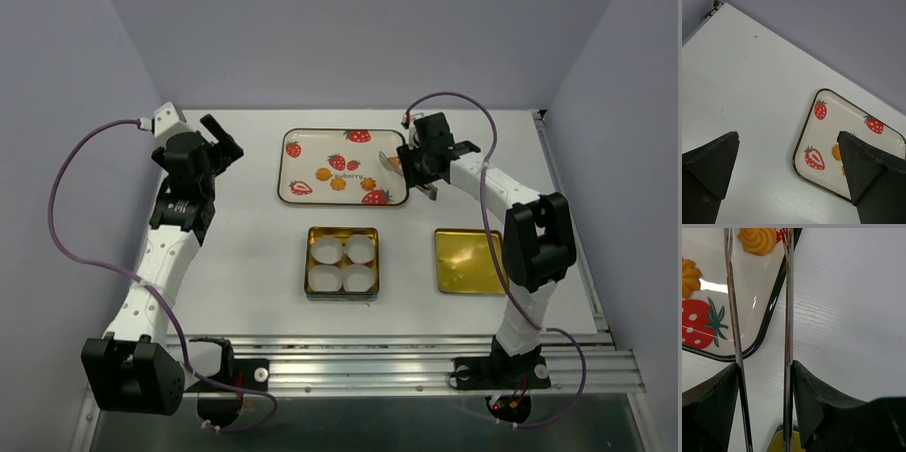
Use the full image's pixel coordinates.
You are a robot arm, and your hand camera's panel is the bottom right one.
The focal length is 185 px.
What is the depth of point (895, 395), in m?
0.254
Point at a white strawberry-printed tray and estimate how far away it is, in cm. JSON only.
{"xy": [772, 307], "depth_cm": 20.8}
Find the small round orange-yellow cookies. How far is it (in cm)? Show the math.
Position in the image: (757, 238)
Endpoints: (742, 241), (775, 241)
Apparent span = 775 - 742 = 33 px
True span: about 3.7 cm
Distance = focal length * true span / apparent span = 185 * 3.7 / 33 = 20.7 cm
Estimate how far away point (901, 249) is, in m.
0.213
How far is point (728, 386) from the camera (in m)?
0.109
